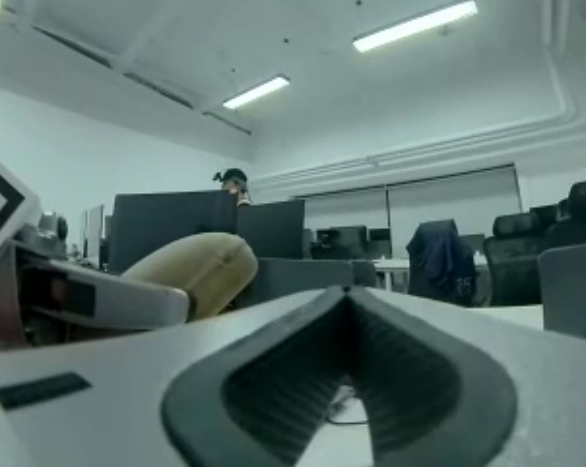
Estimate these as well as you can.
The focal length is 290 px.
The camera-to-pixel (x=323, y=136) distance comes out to 4.30 m.
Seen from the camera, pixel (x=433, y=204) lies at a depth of 3.34 m.
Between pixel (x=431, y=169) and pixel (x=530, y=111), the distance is 1.35 m.
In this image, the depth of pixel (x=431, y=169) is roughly 3.25 m.
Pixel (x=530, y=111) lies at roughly 2.30 m from the camera.
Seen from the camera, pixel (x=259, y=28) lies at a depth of 2.76 m.
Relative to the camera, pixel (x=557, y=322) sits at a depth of 0.42 m.
